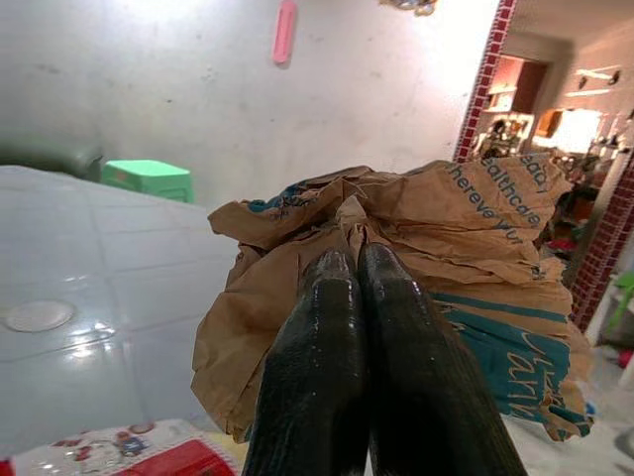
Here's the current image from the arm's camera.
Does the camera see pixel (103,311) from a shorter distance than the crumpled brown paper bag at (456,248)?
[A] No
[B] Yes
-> [A]
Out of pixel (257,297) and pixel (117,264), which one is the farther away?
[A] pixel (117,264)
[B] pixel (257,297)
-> [A]
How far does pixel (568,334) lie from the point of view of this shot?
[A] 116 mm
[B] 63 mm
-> [A]
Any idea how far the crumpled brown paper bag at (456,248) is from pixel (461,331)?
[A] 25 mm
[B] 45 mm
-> [A]
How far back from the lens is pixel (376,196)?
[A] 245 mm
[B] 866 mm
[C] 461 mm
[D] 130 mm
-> [D]
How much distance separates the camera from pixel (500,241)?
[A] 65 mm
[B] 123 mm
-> [B]
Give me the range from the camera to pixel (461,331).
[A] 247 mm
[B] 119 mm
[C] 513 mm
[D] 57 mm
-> [B]
